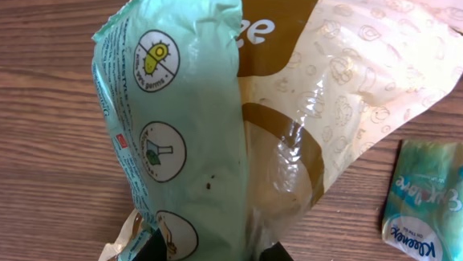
the teal packet near (x=425, y=224) left/right from fingers = 12.9 cm to the right.
TCP approach offset of the teal packet near (x=425, y=224) = 4.7 cm.
